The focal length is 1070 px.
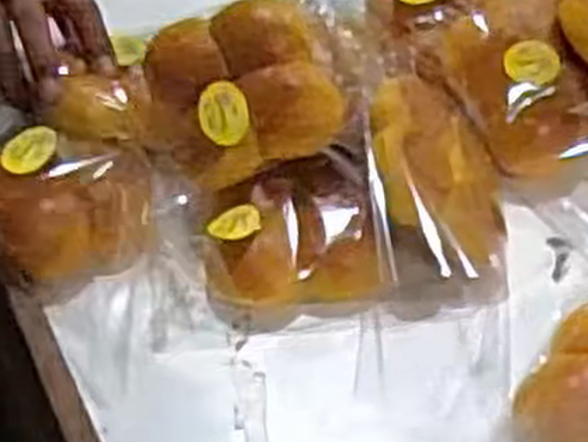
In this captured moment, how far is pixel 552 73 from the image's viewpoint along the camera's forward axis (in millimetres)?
686

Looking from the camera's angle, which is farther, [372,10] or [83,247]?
[372,10]

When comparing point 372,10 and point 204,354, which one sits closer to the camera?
point 204,354

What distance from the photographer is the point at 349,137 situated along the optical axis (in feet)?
2.140

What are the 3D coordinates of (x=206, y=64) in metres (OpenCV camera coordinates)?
(-0.053, -0.095, 0.661)

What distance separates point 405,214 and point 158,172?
0.543 ft

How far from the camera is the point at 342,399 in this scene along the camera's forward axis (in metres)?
0.592

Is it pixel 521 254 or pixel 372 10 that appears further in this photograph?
pixel 372 10

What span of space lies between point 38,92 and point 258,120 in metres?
0.150

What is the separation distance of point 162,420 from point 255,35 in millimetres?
236

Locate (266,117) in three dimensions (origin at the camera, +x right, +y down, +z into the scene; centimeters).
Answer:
(-1.6, -6.1, 63.9)

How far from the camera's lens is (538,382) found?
1.836ft

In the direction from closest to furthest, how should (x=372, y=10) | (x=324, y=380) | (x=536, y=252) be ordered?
1. (x=324, y=380)
2. (x=536, y=252)
3. (x=372, y=10)

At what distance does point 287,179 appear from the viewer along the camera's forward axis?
648 mm

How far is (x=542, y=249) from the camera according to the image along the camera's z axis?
2.167 ft

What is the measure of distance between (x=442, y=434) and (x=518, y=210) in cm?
17.6

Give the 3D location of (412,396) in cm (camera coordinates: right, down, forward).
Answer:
(6.6, 9.8, 59.2)

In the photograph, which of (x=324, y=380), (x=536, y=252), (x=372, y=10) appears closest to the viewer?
(x=324, y=380)

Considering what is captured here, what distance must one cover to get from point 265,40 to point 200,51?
4.1 cm

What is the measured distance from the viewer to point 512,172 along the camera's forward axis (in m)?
0.695

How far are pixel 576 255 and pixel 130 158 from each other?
285 millimetres

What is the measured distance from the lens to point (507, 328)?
0.618 metres

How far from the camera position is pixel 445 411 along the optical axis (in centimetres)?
58.5
